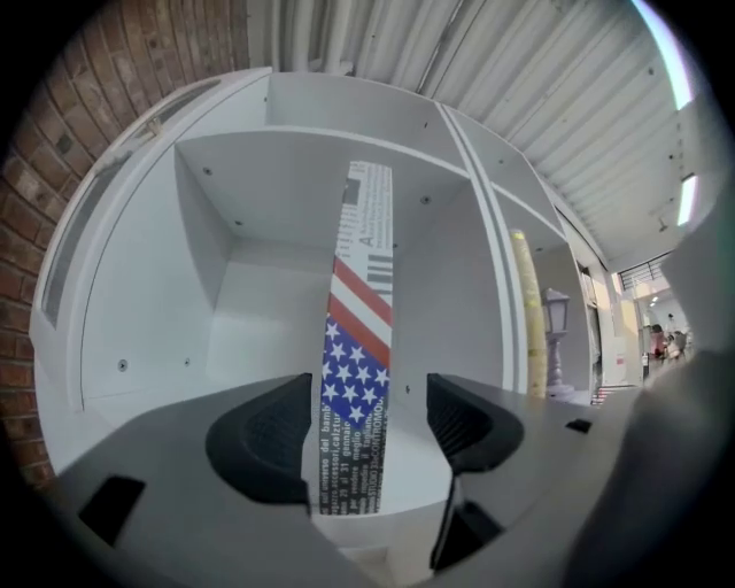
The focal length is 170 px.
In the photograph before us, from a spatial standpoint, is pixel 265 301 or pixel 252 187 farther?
pixel 265 301

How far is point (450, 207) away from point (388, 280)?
0.177m

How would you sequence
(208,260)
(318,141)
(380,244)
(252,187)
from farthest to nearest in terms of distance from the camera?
1. (208,260)
2. (252,187)
3. (318,141)
4. (380,244)

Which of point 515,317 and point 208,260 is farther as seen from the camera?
point 208,260

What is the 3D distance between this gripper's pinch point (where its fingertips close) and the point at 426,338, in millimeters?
143

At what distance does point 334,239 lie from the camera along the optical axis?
32.5 centimetres

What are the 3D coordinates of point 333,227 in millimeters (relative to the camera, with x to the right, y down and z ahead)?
(-62, -116, 292)

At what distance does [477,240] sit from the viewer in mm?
165

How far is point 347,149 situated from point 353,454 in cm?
26.0

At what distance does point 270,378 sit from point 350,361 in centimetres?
27.6

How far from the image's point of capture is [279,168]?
0.582ft

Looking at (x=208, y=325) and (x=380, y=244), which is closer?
(x=380, y=244)

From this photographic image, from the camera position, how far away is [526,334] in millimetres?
131

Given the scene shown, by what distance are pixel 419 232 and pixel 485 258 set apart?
0.150m

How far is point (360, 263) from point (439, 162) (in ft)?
0.560

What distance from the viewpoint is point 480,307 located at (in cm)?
15.3

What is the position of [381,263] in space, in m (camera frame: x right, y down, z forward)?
(0.009, -0.020, 0.116)

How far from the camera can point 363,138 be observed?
0.491ft

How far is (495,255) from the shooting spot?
0.479 ft

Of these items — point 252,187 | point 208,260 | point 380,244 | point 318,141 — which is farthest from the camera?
point 208,260

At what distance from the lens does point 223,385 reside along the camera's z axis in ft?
0.802

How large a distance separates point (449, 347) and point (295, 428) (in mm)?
175

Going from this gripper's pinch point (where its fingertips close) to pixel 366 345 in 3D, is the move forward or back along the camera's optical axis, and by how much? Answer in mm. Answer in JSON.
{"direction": "back", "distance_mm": 20}

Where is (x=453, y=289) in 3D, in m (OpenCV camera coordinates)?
(0.100, -0.004, 0.194)

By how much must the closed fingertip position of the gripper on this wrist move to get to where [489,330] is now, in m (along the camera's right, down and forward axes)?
(0.103, -0.020, 0.028)

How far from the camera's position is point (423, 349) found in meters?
0.237

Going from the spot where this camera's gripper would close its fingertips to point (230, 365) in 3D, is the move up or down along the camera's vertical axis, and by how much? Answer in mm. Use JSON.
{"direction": "down", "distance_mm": 81}
